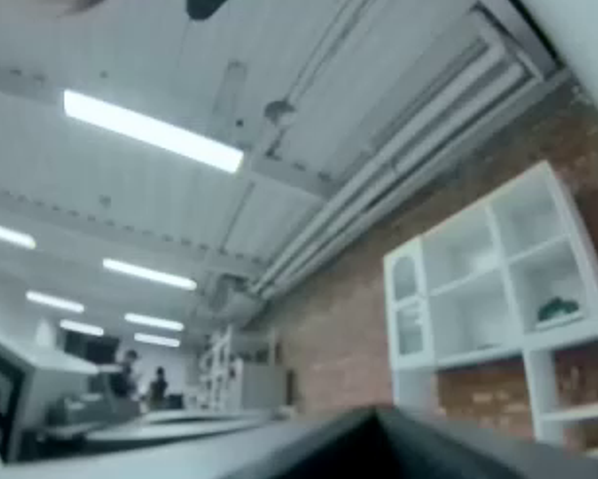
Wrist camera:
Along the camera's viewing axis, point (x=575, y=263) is 82 cm out.
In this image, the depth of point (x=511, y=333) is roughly 100 cm.
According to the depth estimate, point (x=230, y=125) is 215 cm from the camera.
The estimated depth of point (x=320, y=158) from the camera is 237 cm.
